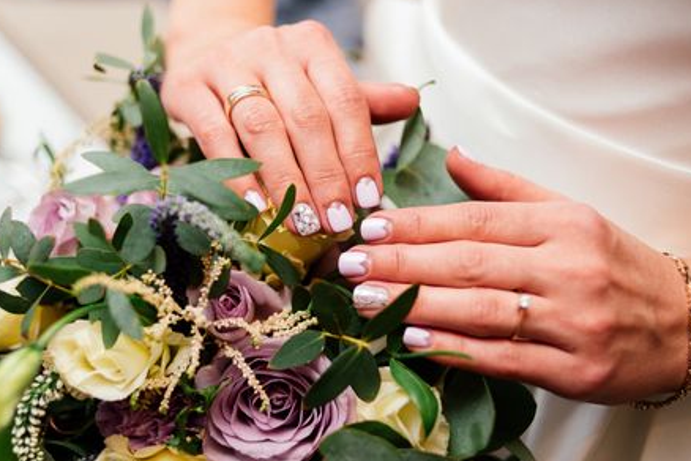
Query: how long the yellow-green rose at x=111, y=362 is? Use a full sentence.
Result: Based on the photo, the length of the yellow-green rose at x=111, y=362 is estimated at 5.5 centimeters.
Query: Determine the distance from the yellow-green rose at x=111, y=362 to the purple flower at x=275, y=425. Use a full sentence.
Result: The purple flower at x=275, y=425 lies at a distance from the yellow-green rose at x=111, y=362 of about 7.2 centimeters.
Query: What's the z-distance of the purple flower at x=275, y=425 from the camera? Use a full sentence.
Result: The distance between the camera and the purple flower at x=275, y=425 comes out to 47.6 centimeters.
